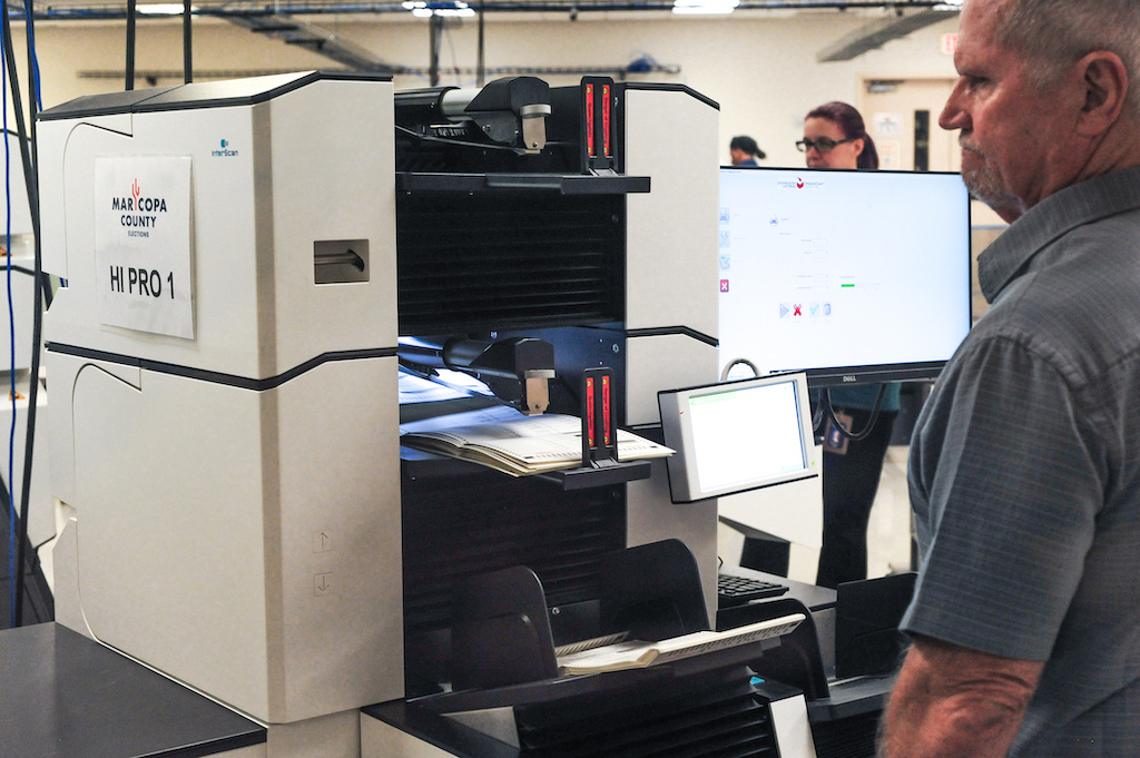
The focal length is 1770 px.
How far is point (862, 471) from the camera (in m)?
4.16
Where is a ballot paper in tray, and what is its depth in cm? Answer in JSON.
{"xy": [517, 440], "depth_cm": 295.5}
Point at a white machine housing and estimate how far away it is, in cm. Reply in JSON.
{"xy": [236, 403], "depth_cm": 287.1}
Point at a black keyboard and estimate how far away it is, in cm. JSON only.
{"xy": [745, 589], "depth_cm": 353.7}
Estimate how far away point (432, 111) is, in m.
3.11
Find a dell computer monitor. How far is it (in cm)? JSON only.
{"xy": [843, 273], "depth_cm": 377.5}
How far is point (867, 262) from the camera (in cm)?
379.9
